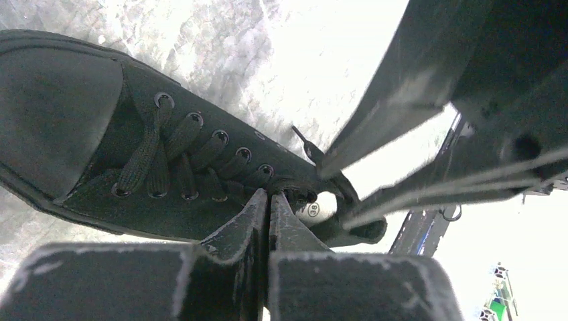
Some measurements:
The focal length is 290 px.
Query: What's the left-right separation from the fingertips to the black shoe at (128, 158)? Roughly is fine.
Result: 7 cm left.
